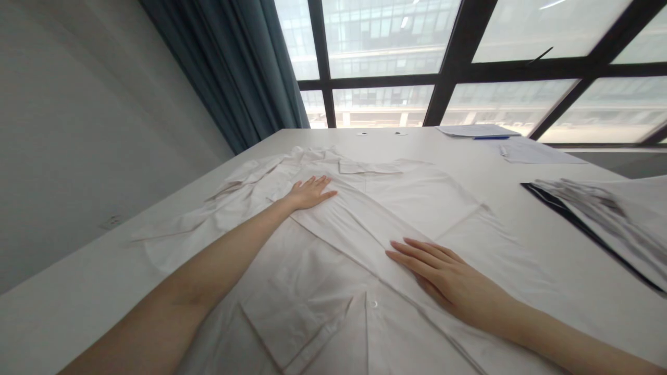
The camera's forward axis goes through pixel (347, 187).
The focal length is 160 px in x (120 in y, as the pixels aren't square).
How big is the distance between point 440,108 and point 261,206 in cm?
142.3

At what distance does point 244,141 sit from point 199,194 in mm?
1091

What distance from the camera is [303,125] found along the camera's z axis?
1.21m

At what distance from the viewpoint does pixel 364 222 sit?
1.064 feet

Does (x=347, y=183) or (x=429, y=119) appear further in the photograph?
(x=429, y=119)

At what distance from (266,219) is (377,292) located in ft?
0.73

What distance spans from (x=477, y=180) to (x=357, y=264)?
41.8 cm

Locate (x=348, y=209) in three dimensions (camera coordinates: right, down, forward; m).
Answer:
(0.003, 0.065, 0.356)

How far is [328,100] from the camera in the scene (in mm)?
1192

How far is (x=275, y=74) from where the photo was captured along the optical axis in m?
0.96

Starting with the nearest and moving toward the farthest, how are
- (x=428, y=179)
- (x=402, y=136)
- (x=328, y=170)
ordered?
(x=428, y=179), (x=328, y=170), (x=402, y=136)

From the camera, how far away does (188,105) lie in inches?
39.79

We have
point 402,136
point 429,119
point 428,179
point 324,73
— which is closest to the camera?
point 428,179

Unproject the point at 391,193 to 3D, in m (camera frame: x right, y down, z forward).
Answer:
(0.109, 0.021, 0.397)

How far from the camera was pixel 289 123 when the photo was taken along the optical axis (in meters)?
1.16

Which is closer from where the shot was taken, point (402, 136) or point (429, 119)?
point (402, 136)

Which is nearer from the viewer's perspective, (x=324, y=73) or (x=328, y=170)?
(x=328, y=170)

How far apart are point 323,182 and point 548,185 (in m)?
0.54

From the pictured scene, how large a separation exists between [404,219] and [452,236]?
0.287 feet

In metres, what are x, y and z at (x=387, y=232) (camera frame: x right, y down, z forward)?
(0.076, 0.112, 0.303)

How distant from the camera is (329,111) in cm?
124.1

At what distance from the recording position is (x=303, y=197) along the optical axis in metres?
0.36

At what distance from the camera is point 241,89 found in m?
1.03
